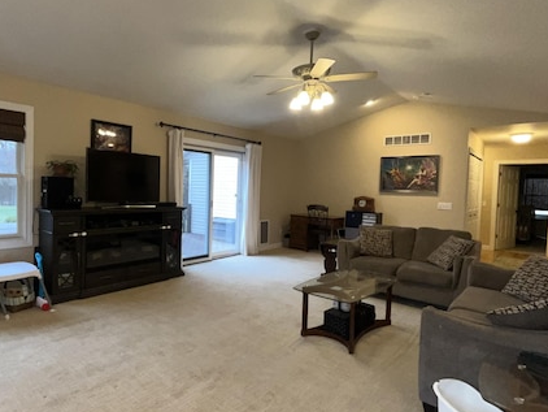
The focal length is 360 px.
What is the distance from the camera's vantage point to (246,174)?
6923 millimetres

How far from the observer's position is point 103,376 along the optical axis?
94.3 inches

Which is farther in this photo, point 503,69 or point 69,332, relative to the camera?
point 503,69

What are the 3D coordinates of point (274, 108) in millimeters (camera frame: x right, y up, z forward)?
(-36, 1633, 6054)

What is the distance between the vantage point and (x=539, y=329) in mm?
2023

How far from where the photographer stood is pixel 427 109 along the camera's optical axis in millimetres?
6887

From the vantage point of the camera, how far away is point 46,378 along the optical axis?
2289 mm

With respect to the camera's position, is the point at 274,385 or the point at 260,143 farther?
the point at 260,143

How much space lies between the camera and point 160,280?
4.83 m

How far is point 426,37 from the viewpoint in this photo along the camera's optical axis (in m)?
3.57

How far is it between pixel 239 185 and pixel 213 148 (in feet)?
3.43

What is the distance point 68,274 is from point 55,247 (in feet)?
1.17

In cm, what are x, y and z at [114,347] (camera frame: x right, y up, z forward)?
(-131, -115, 281)

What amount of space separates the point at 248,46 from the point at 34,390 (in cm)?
370

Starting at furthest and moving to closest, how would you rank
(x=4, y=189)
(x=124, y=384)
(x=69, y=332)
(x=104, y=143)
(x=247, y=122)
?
(x=247, y=122) > (x=104, y=143) > (x=4, y=189) > (x=69, y=332) > (x=124, y=384)

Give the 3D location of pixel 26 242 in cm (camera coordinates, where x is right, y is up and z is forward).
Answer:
(-289, -42, 384)

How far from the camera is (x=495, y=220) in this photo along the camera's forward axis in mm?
8759

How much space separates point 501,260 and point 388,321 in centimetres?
518

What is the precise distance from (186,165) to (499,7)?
461cm

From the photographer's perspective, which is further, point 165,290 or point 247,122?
point 247,122

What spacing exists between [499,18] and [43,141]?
452 centimetres

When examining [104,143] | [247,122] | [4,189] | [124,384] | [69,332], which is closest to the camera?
[124,384]

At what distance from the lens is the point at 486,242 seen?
8.70 meters
